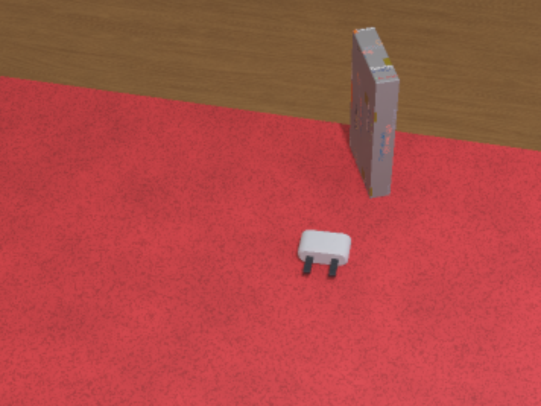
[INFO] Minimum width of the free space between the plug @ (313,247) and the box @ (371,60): 6 centimetres
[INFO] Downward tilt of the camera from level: 46 deg
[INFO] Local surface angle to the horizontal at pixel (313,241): 2 deg
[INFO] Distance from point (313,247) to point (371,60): 16 centimetres
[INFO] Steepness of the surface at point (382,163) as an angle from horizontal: 90 deg
